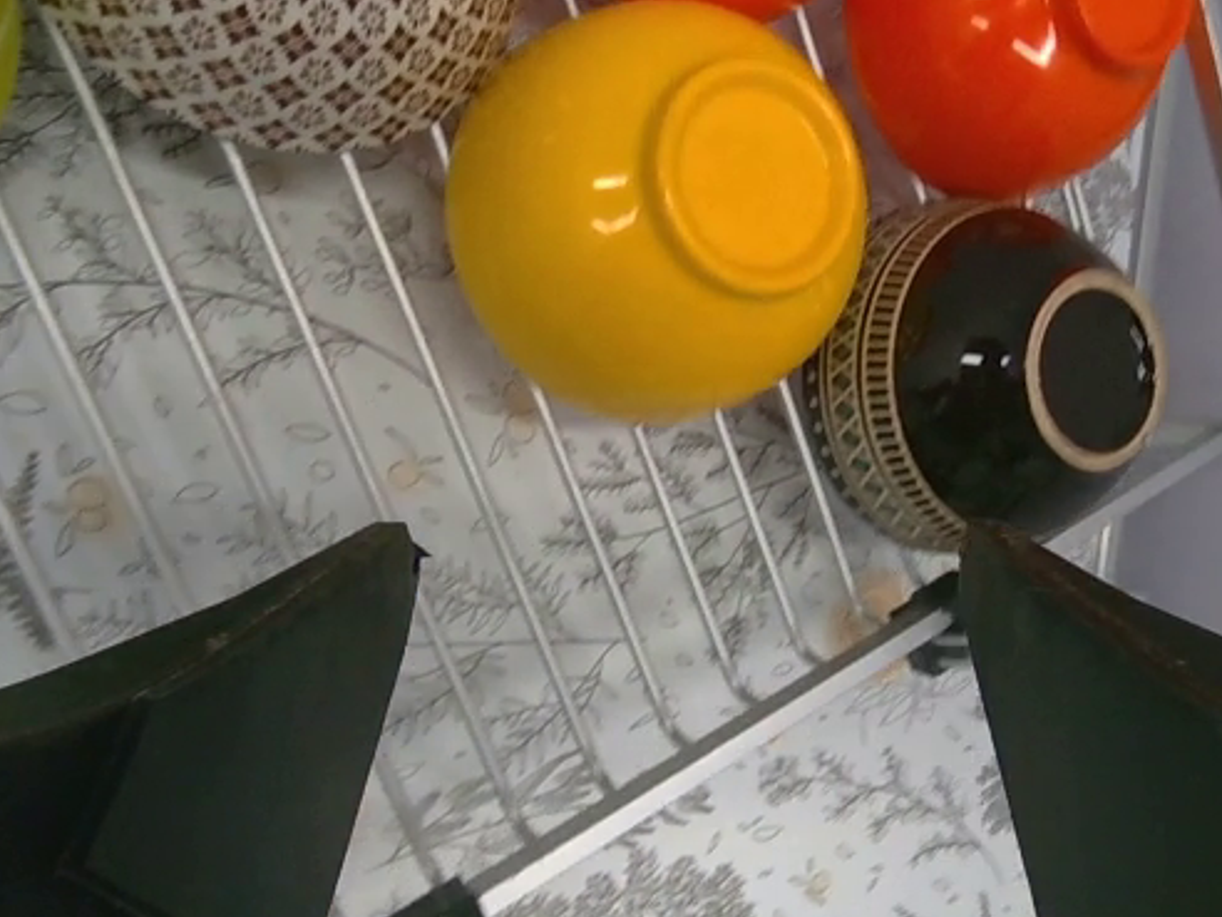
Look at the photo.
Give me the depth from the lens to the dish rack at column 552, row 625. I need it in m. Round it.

about 0.30 metres

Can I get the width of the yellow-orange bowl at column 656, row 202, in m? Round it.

about 0.10 metres

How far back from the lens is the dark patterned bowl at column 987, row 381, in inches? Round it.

about 10 inches

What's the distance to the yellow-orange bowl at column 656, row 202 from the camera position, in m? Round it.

about 0.20 metres

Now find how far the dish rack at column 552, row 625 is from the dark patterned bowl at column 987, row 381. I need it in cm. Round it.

about 15 centimetres

